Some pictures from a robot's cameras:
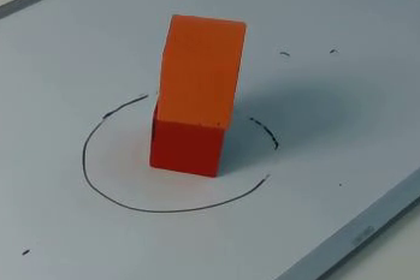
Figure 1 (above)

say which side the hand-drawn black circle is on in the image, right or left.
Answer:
left
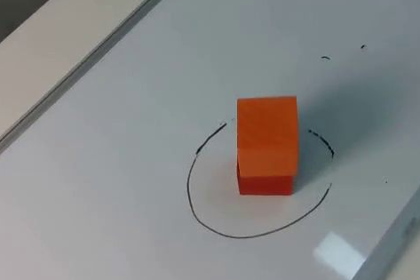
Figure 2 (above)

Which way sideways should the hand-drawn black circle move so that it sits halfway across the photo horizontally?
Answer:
left
